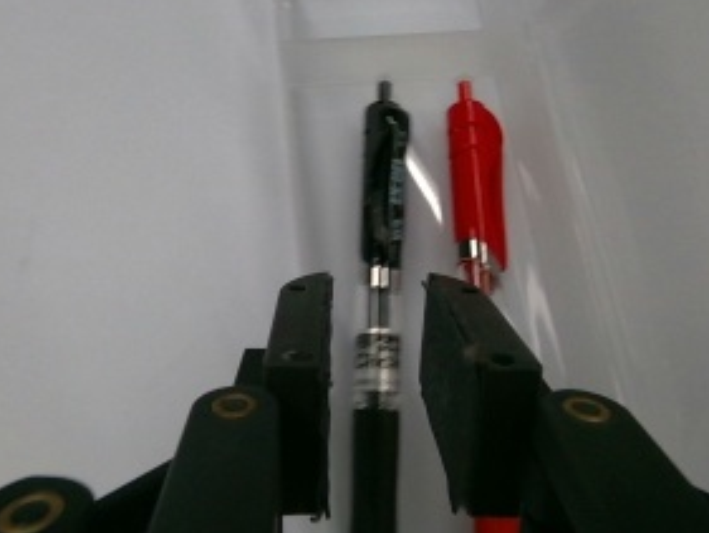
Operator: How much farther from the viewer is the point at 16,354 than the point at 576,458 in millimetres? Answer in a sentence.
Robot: Measured from the camera, the point at 16,354 sits behind the point at 576,458 by 75 mm.
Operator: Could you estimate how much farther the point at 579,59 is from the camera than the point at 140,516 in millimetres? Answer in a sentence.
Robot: Seen from the camera, the point at 579,59 lies further off than the point at 140,516 by about 123 mm.
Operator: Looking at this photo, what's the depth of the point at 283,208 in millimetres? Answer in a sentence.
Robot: The z-distance from the camera to the point at 283,208 is 158 mm.
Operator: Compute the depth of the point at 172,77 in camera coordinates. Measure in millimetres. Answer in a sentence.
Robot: The estimated depth of the point at 172,77 from the camera is 168 mm.
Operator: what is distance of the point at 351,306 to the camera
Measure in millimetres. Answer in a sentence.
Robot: The camera sees the point at 351,306 at a depth of 151 mm.
